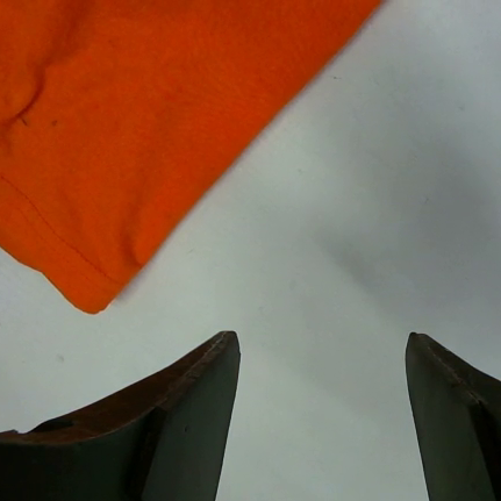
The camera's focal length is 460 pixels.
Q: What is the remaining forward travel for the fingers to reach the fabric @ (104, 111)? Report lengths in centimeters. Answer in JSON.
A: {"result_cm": 8.4}
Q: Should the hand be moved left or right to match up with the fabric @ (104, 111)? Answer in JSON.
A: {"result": "left"}
